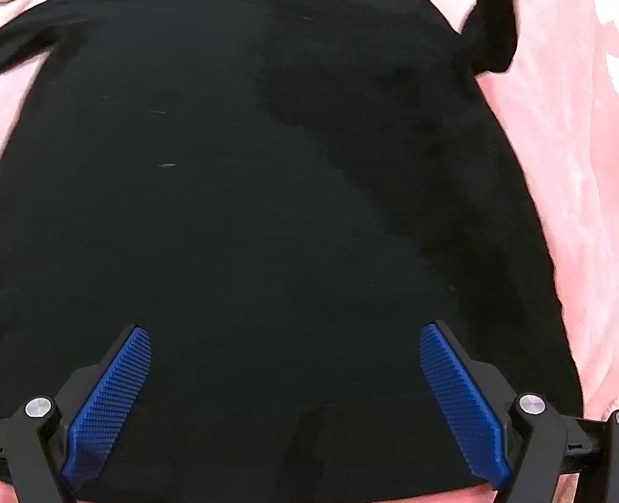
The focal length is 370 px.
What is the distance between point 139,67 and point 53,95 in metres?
0.068

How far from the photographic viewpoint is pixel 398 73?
283 millimetres

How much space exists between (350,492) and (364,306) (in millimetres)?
100

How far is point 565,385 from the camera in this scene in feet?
0.689

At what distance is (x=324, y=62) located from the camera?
0.266 meters

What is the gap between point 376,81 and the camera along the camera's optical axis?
0.271 m

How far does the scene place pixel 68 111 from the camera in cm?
20.0

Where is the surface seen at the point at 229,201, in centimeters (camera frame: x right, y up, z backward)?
(-4.4, 2.7, -20.1)

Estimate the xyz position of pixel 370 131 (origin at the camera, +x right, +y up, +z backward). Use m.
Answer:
(0.043, 0.081, -0.246)

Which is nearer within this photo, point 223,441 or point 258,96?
point 223,441

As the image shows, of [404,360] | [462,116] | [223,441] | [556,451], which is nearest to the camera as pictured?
[556,451]

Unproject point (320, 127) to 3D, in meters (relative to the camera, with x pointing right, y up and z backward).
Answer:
(0.008, 0.081, -0.237)

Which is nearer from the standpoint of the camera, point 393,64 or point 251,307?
point 251,307

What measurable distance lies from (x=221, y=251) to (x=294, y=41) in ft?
0.629

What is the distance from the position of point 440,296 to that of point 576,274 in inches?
6.74

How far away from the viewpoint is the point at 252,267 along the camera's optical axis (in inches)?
7.51

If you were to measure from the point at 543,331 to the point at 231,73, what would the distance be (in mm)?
284

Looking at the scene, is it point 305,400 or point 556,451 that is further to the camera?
point 305,400

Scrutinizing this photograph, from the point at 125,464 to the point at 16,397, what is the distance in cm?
6.7

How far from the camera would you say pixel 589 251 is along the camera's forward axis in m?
0.292

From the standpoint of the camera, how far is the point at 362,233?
0.213 m

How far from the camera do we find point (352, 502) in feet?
0.528

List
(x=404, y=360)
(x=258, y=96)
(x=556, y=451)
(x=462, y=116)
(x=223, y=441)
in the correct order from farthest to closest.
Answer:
(x=462, y=116) > (x=258, y=96) > (x=404, y=360) > (x=223, y=441) > (x=556, y=451)
